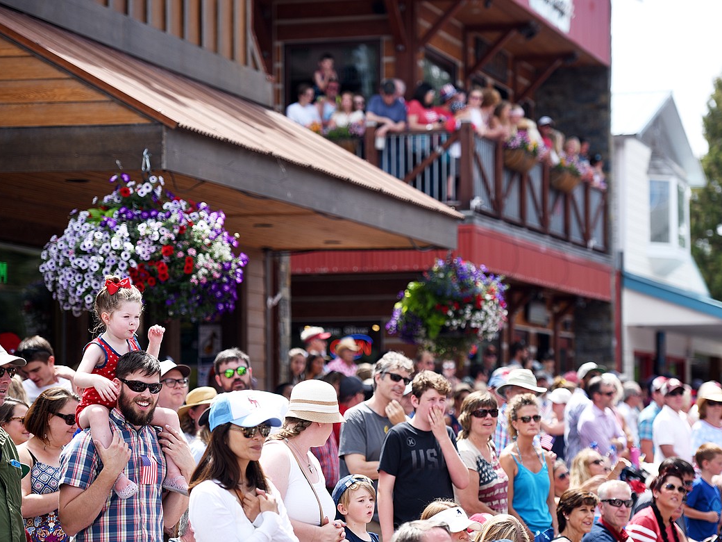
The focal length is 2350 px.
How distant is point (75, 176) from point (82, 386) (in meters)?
6.36

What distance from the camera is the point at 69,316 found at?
839 inches

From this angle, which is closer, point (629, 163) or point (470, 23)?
point (470, 23)

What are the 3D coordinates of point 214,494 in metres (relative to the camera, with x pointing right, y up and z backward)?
(-0.56, -0.86, -9.03)

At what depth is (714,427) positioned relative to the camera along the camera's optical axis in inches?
863

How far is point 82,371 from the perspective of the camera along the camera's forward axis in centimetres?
1024

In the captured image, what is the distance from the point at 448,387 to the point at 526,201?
22480 millimetres

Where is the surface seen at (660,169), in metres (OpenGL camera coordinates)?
(6.80, 2.29, -53.43)

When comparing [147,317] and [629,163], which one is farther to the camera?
[629,163]

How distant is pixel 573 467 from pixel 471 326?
9.63m

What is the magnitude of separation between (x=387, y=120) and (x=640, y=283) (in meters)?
15.3

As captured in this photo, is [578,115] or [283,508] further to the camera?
[578,115]

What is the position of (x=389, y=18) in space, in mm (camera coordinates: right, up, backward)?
(435, 3811, -35562)

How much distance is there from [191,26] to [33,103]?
7015 millimetres

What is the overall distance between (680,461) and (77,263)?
4.21 meters

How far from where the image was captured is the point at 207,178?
15.7m

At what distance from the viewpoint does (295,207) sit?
61.3ft

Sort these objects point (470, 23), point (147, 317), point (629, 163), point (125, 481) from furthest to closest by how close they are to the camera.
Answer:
point (629, 163), point (470, 23), point (147, 317), point (125, 481)

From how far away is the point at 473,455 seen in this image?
45.8ft

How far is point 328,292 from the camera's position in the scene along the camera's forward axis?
1414 inches

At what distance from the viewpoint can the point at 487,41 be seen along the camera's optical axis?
137 feet

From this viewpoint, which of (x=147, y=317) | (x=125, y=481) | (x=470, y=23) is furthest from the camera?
(x=470, y=23)

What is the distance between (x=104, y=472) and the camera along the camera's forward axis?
9.36 metres
